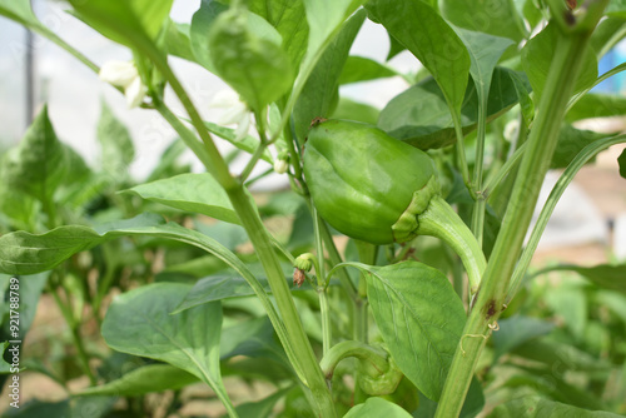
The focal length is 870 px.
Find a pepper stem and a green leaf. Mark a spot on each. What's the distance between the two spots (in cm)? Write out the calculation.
Pepper stem: pixel (453, 237), depth ≈ 36.4 cm
Green leaf: pixel (435, 115), depth ≈ 42.3 cm
Difference in the image plane ≈ 5.7 cm
Depth difference = 42.3 - 36.4 = 5.9 cm
Total distance = sqrt(difference in the image plane^2 + depth difference^2) = sqrt(5.7^2 + 5.9^2) = 8.2 cm
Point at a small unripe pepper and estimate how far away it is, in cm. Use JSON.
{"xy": [382, 190], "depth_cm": 36.2}
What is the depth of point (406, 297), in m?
0.365
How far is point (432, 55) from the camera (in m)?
0.387
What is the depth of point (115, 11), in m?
0.277
